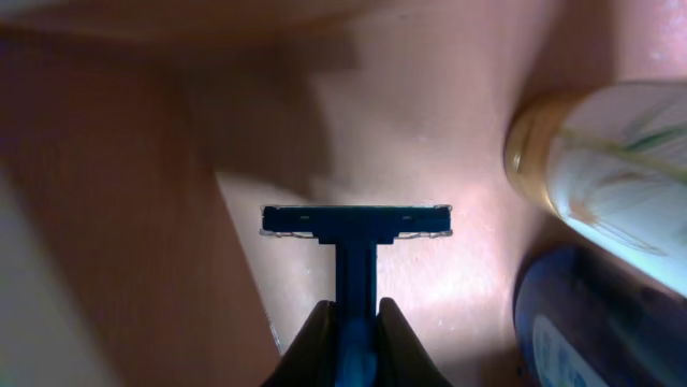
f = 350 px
Which is at less depth: the blue razor near x=356, y=224 or the surface at x=511, y=238?
=> The blue razor near x=356, y=224 sits closer.
i need the depth for the surface at x=465, y=88
I need it in cm.
=> That's 12.2cm.
farther from camera: the surface at x=436, y=254 than the surface at x=644, y=214? Reply YES or NO.
=> YES
So which is further, the surface at x=411, y=124 or the surface at x=476, y=325?
=> My answer is the surface at x=476, y=325.
The surface at x=470, y=337 — depth? I need it in cm.
=> Close to 15.4cm.
How distant is the blue razor near x=356, y=224 from the surface at x=476, y=325? I need it in cm.
=> Looks like 10.8cm.
